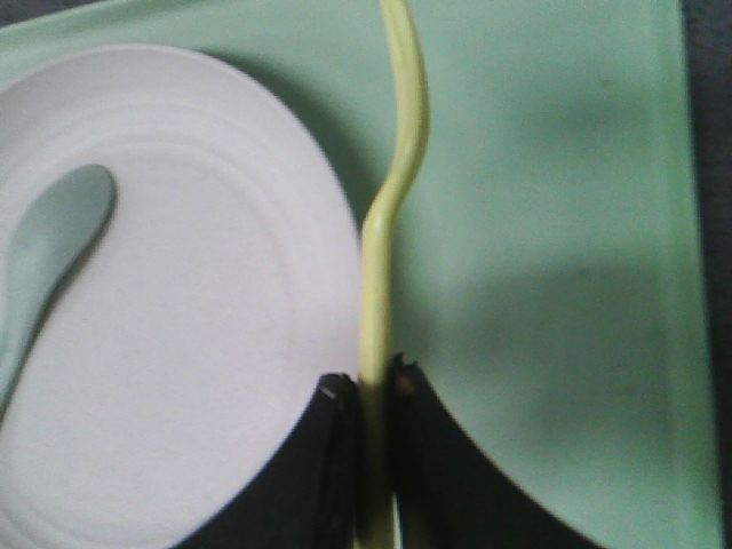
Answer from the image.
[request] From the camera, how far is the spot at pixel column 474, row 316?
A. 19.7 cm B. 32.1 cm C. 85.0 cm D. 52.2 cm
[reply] A
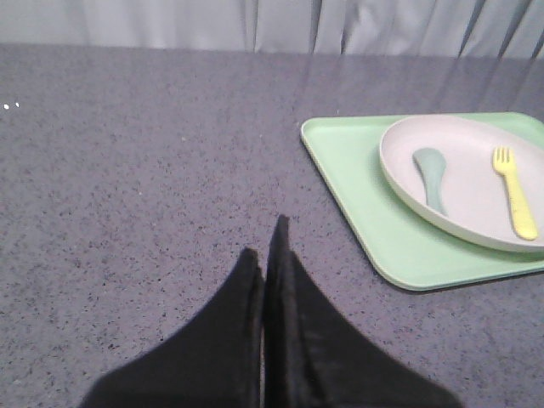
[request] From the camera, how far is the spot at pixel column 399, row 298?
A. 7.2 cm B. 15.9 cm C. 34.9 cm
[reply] C
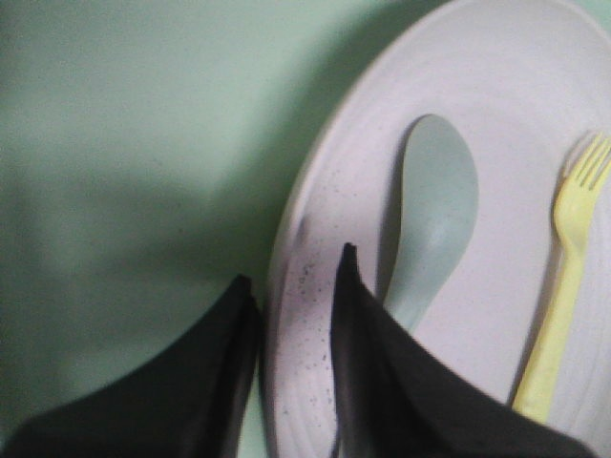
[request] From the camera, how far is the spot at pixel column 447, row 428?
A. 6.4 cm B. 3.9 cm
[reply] A
